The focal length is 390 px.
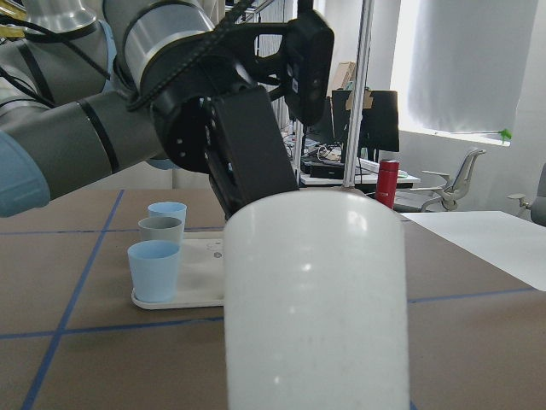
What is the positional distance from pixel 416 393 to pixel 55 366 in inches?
16.58

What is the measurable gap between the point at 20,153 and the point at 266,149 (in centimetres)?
22.4

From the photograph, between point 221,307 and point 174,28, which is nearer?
point 174,28

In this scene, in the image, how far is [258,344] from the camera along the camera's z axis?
0.150 m

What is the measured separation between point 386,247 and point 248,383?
0.077 metres

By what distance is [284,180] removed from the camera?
0.239 meters

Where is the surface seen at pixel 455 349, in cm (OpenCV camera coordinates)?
(24.5, 19.8, 53.4)

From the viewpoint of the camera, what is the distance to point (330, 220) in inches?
6.28

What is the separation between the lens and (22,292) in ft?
2.040

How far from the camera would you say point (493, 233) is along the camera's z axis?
1357 millimetres

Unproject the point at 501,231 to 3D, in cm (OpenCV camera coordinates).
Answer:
(79.7, 9.9, 138.3)

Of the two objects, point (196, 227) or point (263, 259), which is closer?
point (263, 259)

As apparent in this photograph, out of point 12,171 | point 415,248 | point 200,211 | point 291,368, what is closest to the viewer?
point 291,368

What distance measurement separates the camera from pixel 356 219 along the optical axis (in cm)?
16.2

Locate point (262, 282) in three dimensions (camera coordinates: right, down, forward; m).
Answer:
(-0.005, 0.031, 0.156)

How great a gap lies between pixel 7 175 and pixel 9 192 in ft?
0.048

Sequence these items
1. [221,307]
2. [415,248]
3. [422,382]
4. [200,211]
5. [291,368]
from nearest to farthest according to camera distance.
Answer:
[291,368]
[422,382]
[221,307]
[415,248]
[200,211]

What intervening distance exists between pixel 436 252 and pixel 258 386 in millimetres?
820

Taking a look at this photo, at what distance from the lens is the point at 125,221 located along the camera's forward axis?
0.971m

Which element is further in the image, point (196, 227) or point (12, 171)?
point (196, 227)

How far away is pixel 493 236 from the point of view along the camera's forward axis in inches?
52.24

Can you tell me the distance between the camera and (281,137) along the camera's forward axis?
0.242 m

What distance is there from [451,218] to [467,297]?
91.5 centimetres
